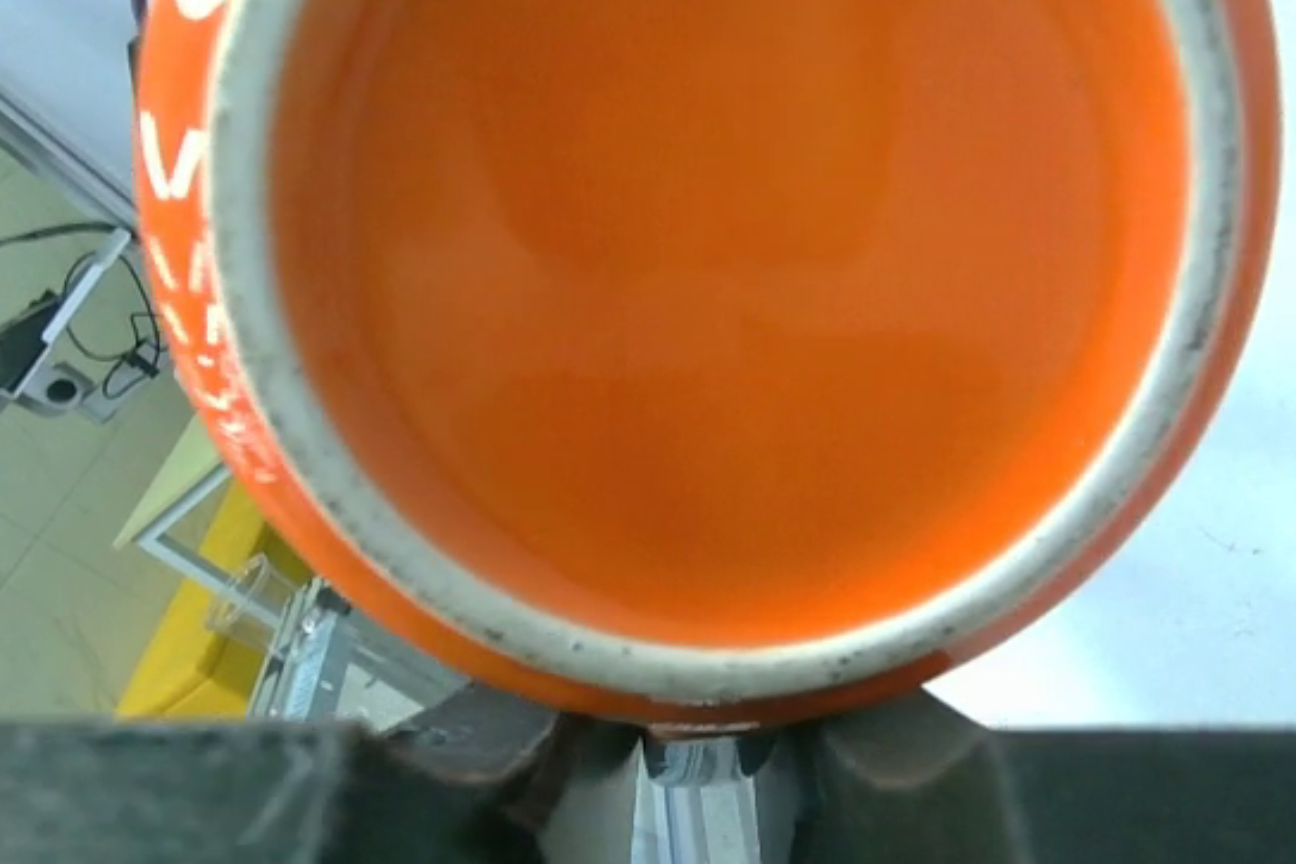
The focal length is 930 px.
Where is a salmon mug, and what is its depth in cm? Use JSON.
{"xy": [706, 289], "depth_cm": 6.8}
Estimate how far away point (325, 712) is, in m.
0.848
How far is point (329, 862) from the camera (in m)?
0.031
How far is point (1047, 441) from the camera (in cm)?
8.2
